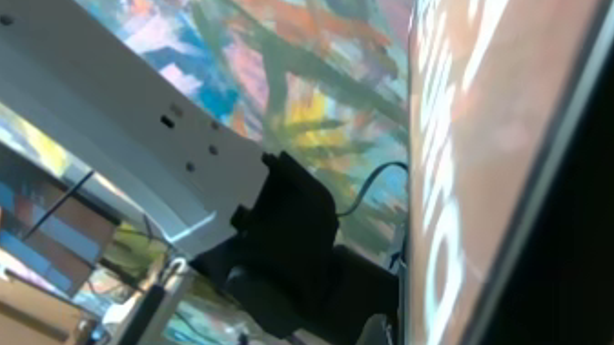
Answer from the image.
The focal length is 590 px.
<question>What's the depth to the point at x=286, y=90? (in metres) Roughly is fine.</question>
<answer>Roughly 1.23 m.</answer>
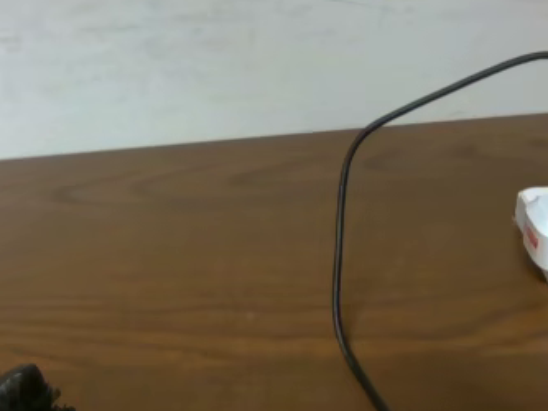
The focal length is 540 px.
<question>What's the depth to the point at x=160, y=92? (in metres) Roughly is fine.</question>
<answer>Roughly 0.62 m.</answer>
